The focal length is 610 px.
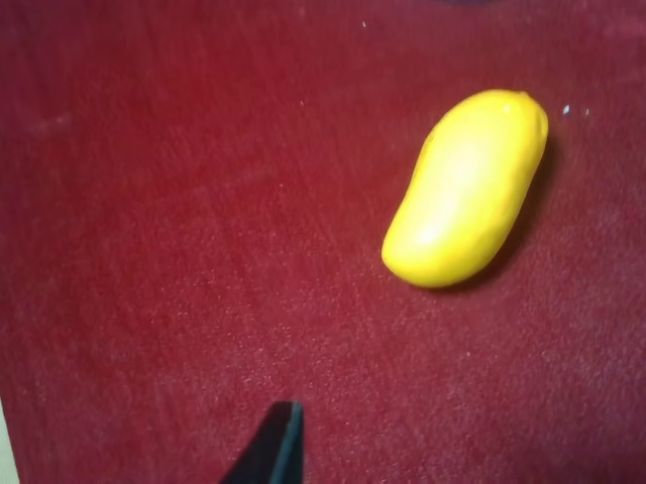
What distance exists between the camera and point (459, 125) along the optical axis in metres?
0.304

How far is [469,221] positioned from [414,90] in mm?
100

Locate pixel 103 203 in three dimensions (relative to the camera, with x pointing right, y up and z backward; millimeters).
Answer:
(-131, 25, -358)

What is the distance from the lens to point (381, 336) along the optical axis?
31.9cm

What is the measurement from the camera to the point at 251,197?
348mm

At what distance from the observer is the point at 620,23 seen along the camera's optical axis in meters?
0.345

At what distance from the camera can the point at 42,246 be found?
14.05 inches

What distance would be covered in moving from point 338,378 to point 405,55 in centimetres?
18.8

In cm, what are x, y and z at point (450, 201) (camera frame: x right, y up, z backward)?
(5.9, 2.2, -29.6)

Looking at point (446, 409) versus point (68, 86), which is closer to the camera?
point (446, 409)

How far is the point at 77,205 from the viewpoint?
359 millimetres

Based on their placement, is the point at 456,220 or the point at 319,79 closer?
the point at 456,220

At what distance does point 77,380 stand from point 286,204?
0.494ft

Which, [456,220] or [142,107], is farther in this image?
[142,107]

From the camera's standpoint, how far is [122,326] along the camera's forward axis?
343 mm

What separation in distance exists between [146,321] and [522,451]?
20.8 cm

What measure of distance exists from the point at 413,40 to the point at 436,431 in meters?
0.218

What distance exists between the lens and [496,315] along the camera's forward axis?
0.313 metres

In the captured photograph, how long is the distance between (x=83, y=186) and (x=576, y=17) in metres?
0.299

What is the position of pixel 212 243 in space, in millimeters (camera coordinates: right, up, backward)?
(-66, 1, -345)

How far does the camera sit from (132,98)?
36.8 cm
